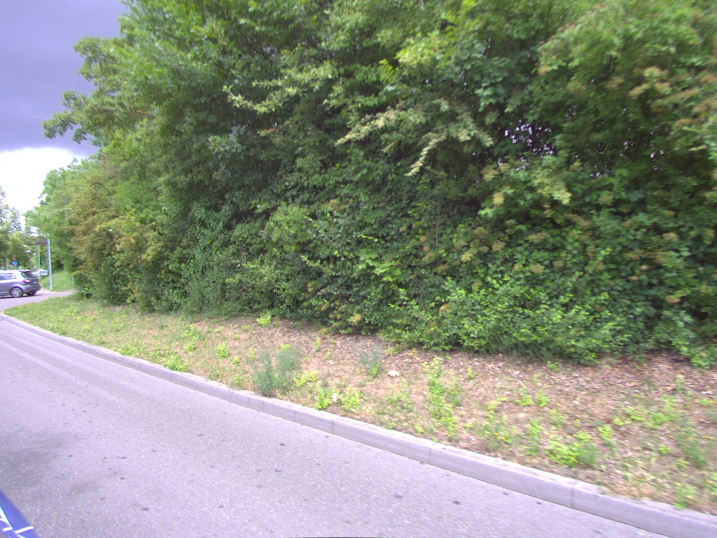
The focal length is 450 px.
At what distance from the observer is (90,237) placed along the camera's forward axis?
12484 mm

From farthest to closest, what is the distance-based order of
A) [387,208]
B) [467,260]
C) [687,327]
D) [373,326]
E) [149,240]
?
[149,240]
[373,326]
[387,208]
[467,260]
[687,327]

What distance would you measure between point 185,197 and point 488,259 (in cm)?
703

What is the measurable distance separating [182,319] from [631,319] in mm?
8355

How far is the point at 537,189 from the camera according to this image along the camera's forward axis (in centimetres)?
470

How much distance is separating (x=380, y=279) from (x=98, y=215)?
9434 millimetres

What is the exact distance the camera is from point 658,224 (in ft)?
15.3

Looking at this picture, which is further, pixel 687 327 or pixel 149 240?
pixel 149 240

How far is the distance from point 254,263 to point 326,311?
2.24 m

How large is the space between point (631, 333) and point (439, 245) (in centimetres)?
228

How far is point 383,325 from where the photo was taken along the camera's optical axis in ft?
21.2

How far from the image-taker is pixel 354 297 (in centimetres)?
704

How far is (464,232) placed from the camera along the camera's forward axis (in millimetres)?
5384

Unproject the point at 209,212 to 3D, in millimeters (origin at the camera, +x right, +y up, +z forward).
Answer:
(-3120, 1148, 9263)

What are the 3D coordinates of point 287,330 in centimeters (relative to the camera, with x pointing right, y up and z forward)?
(-120, -100, 748)

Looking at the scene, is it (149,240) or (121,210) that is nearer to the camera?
(149,240)

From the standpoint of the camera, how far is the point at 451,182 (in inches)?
202

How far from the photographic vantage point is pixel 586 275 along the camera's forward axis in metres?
4.58

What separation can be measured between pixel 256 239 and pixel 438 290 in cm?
399

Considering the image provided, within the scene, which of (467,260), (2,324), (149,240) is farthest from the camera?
(2,324)

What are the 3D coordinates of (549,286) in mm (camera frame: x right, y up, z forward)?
(2068, -184, 4934)

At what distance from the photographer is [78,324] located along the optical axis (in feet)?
35.3

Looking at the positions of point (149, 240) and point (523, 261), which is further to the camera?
point (149, 240)
